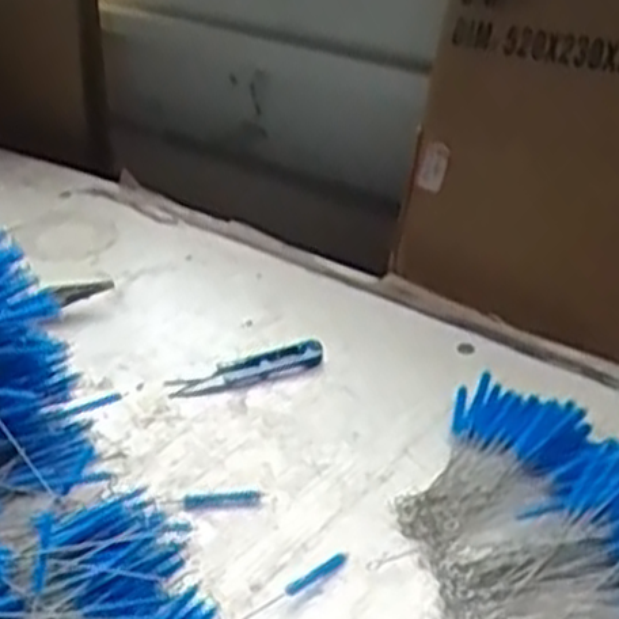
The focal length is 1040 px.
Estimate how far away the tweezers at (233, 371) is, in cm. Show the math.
Edges: (169, 392), (323, 350)
Actual size across the line of sight ≈ 10.2 cm
Size in pixels = sqrt((323 - 169)^2 + (392 - 350)^2) = 160 px
Distance from the camera = focal length * actual size / size in pixels = 1040 * 10.2 / 160 = 66.3 cm
